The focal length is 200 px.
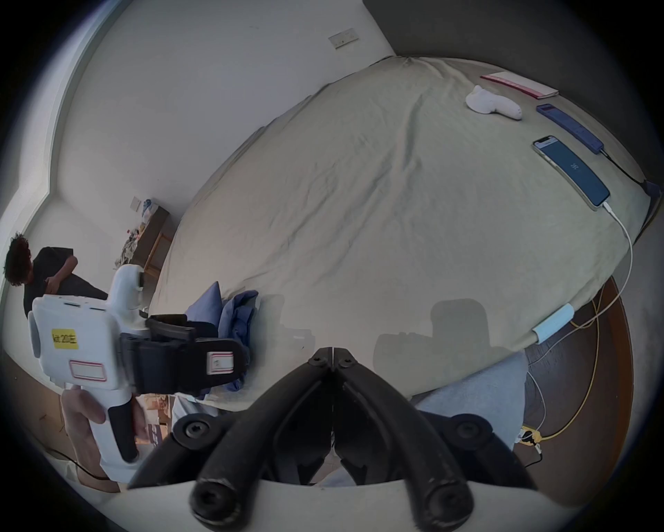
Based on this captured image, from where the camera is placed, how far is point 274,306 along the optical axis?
0.286 m

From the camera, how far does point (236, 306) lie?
0.956 ft

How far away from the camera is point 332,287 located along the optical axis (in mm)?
247

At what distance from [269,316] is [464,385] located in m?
0.263

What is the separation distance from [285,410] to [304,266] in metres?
0.240

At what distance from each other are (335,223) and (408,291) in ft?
0.505

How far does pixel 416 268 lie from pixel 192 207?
1590mm

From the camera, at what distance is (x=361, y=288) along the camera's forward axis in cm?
22.5

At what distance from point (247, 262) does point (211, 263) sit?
0.206m

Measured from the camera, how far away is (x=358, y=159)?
34.1cm

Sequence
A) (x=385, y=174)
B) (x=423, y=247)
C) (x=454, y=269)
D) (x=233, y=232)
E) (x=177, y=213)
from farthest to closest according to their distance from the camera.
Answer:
(x=177, y=213)
(x=233, y=232)
(x=385, y=174)
(x=423, y=247)
(x=454, y=269)

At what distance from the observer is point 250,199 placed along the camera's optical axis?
53.2 centimetres

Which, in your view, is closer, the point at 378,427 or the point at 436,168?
the point at 378,427

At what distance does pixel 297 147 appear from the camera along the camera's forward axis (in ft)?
1.762

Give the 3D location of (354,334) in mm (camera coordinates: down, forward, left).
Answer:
(74, 204, -24)

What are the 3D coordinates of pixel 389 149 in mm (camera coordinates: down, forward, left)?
(-212, 309, -104)

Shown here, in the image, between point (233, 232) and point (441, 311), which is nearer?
point (441, 311)

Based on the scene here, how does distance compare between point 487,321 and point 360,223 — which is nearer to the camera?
point 487,321

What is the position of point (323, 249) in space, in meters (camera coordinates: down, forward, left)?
(-0.025, 0.283, 0.012)

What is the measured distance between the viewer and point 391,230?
0.775 feet

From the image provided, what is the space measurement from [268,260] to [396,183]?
252 mm

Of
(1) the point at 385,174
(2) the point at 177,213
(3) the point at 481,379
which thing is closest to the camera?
(3) the point at 481,379

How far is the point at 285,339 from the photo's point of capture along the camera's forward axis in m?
0.248
